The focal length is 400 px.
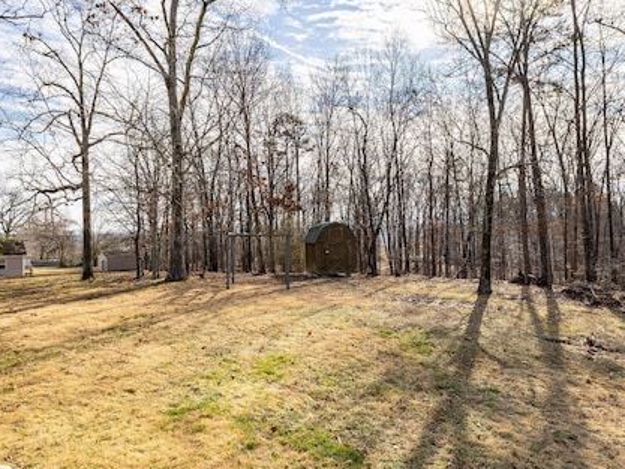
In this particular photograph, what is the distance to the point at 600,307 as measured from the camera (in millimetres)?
11066

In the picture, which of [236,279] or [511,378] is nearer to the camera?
[511,378]

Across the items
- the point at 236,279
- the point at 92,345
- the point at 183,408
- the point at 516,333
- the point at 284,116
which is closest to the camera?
the point at 183,408

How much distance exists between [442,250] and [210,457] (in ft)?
104

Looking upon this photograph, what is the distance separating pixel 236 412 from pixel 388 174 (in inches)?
868

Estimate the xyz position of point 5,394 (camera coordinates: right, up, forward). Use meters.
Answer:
(-3.40, -1.78, 4.33)

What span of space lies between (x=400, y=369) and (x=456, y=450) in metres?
2.04

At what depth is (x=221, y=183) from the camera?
2424 centimetres

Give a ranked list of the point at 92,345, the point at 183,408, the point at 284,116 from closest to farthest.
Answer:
1. the point at 183,408
2. the point at 92,345
3. the point at 284,116

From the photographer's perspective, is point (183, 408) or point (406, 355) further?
point (406, 355)

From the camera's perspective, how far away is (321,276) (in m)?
18.2

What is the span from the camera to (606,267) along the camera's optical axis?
23.4 meters

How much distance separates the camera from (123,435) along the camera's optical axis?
362 centimetres

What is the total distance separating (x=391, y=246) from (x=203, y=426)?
2605 cm

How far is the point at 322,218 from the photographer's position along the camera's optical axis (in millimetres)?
28830

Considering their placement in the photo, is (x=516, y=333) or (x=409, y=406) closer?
(x=409, y=406)

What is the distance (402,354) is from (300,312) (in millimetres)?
3294

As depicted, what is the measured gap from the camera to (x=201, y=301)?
1038 centimetres

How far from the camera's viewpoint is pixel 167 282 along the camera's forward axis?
576 inches

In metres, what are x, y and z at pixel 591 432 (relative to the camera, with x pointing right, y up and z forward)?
(2.99, -2.13, 4.14)

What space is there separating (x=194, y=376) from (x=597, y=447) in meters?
4.56

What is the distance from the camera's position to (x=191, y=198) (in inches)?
679

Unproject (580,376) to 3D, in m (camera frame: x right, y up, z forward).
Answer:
(3.98, -2.12, 5.76)
